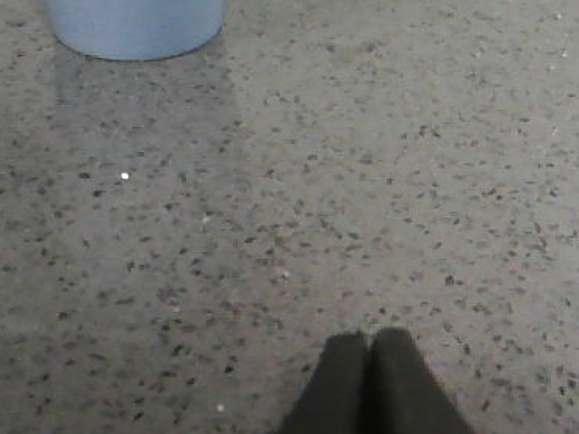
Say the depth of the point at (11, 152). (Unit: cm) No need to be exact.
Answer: In camera coordinates, the point at (11, 152) has a depth of 21 cm.
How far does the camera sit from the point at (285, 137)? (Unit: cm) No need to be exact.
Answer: The range from the camera to the point at (285, 137) is 22 cm.
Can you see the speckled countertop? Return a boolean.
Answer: True
